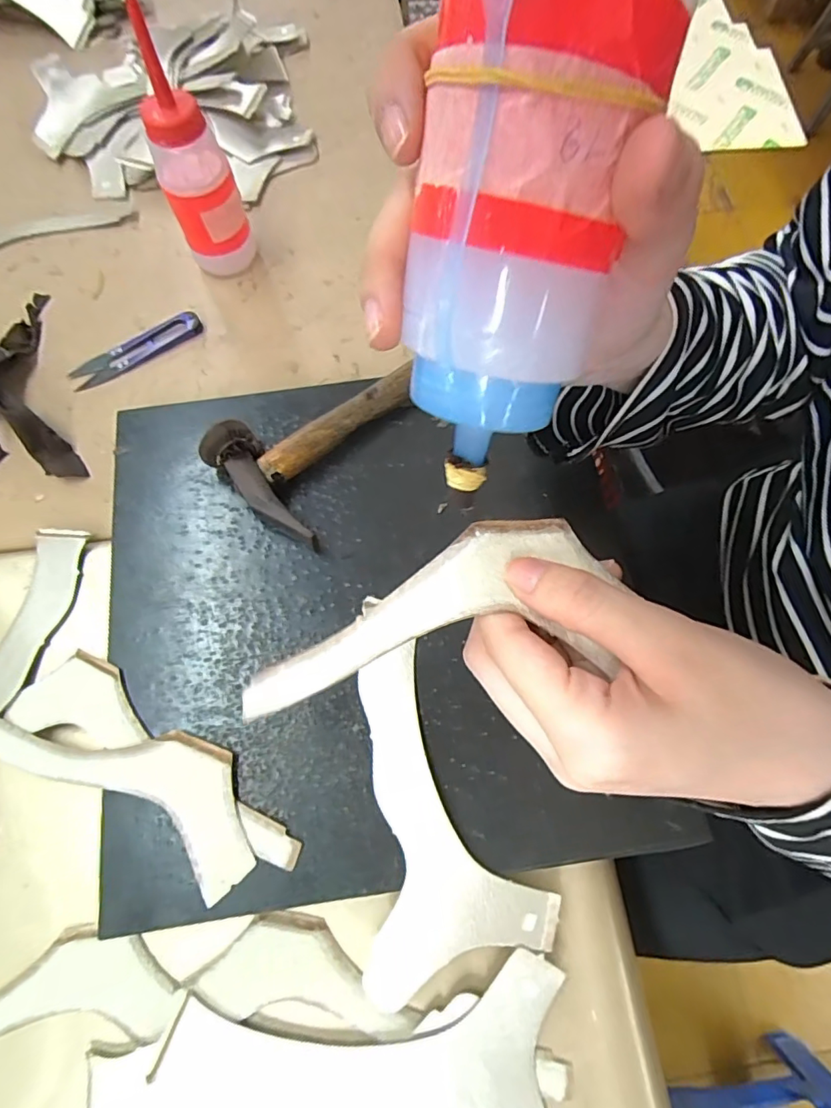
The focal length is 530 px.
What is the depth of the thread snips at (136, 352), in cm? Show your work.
Edge pixels: (76, 386), (201, 321)
Physical span ≈ 10.6 cm
Apparent span = √((201 − 76)² + (386 − 321)²) = 141 px
Depth = focal length × physical span / apparent span = 530 × 10.6 / 141 = 39.8 cm
